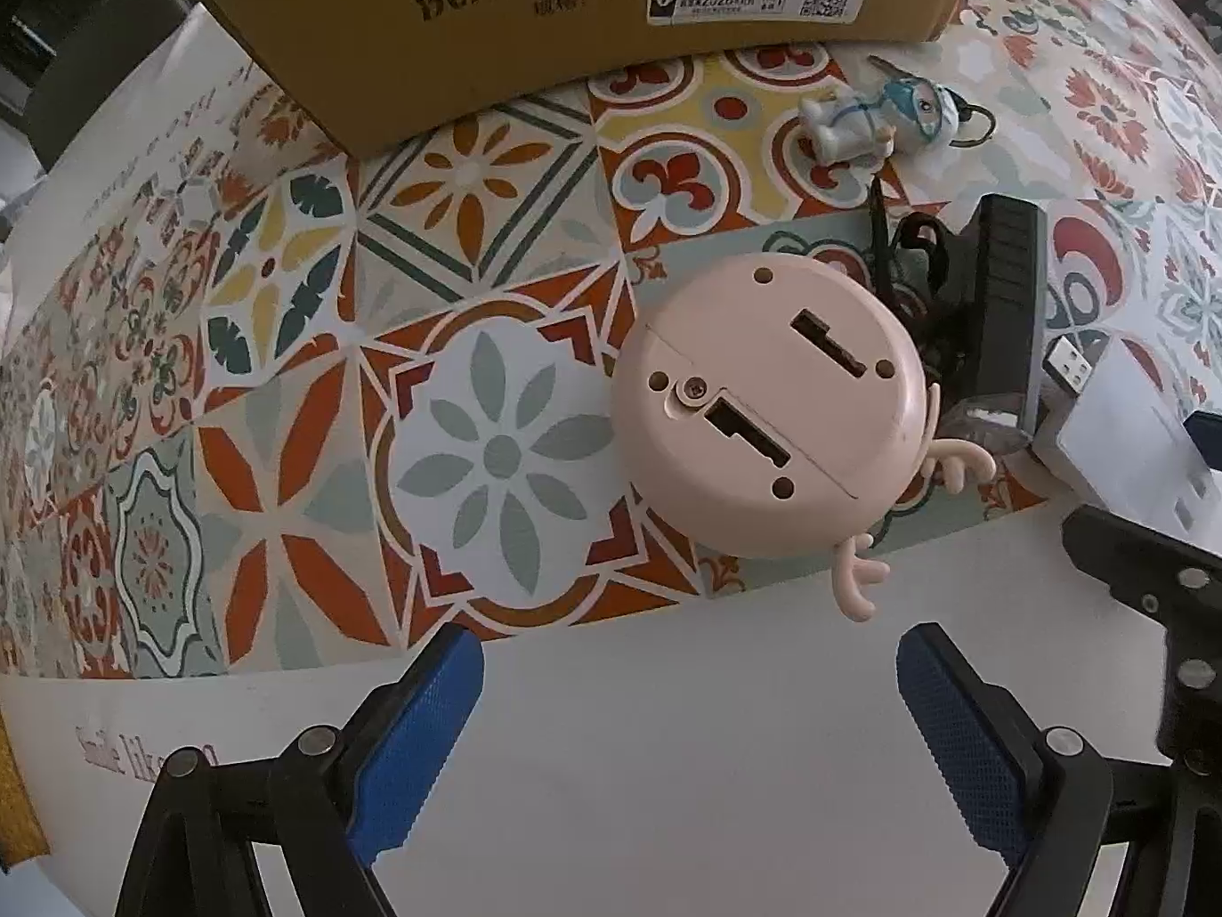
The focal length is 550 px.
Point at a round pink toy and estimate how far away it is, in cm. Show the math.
Position in the image: (772, 405)
Edge pixels: (656, 308), (887, 510)
Size in the image = √((887 − 656)² + (510 − 308)²) = 307 px
True size ≈ 6.3 cm
Depth = focal length × true size ÷ size in the image = 550 × 6.3 ÷ 307 = 11.3 cm
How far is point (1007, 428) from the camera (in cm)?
11.1
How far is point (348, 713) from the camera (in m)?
0.13
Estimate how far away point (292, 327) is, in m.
0.15
